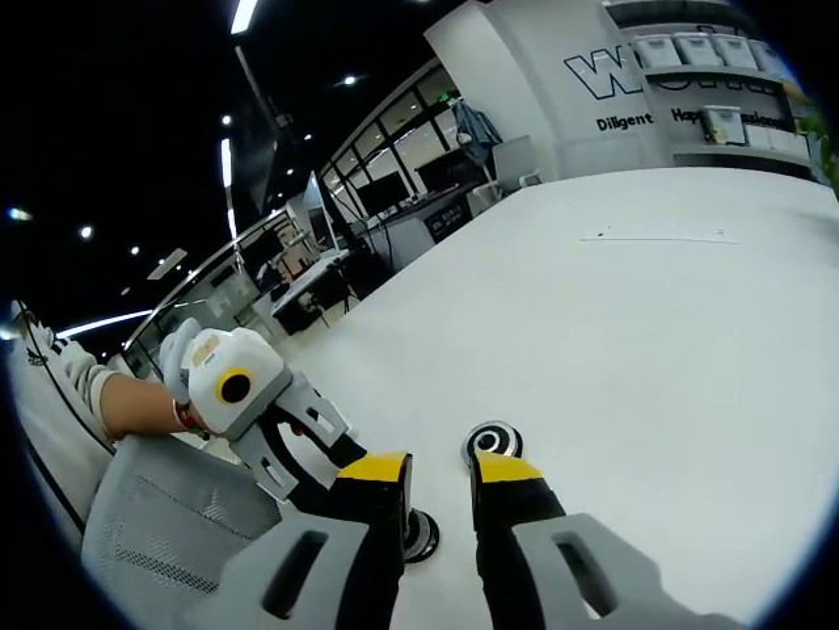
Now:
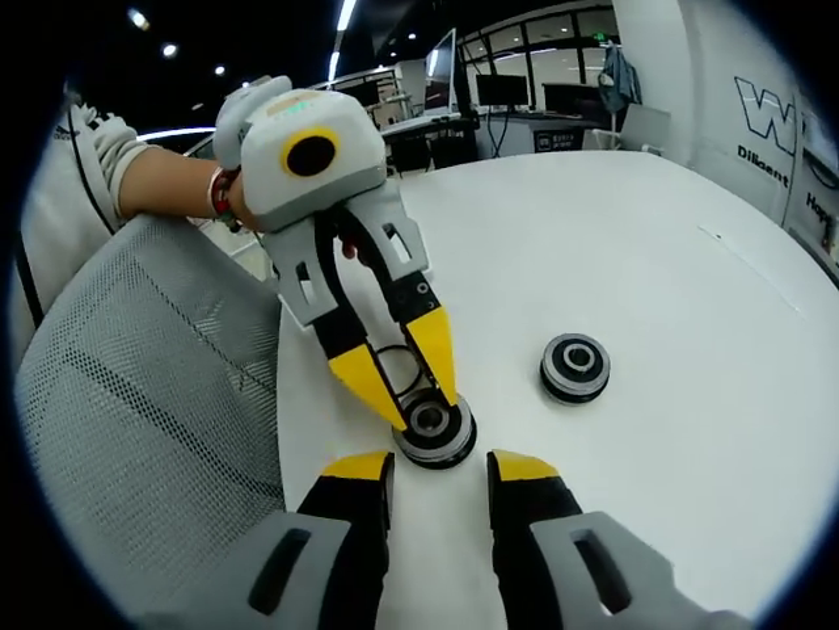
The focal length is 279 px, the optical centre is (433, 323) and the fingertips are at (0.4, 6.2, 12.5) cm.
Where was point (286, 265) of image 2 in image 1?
[253, 461]
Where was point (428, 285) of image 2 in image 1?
[353, 441]
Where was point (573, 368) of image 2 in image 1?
[483, 451]
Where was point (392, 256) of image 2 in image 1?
[321, 430]
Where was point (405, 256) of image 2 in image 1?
[330, 427]
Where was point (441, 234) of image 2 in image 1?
[365, 381]
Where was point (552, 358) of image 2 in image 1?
[468, 450]
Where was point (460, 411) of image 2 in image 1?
[417, 516]
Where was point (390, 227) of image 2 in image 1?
[311, 410]
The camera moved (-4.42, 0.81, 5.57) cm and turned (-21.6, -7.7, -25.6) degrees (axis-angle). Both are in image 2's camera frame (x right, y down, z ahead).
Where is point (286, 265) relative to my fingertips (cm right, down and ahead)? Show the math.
Same point in image 1: (253, 461)
Lens distortion: too large to triangulate
Depth by eye ≈ 13.1 cm
Right of the camera ≈ -7.8 cm
Down from the camera ≈ -3.0 cm
From the fingertips = (right, down, depth) - fingertips = (-7.8, -3.0, 13.1) - (0.4, 6.2, 12.5) = (-8.2, -9.2, 0.6) cm
Between the fingers? no
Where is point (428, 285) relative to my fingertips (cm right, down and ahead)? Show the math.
Same point in image 1: (353, 441)
Lens distortion: too large to triangulate
Depth by eye ≈ 13.7 cm
Right of the camera = (x - centre x) × depth / focal length = (428 - 433) × 13.7 / 279 = -0.2 cm
Down from the camera = (y - centre y) × depth / focal length = (285 - 323) × 13.7 / 279 = -1.9 cm
From the fingertips = (right, down, depth) - fingertips = (-0.2, -1.9, 13.7) - (0.4, 6.2, 12.5) = (-0.6, -8.1, 1.2) cm
Between the fingers? no
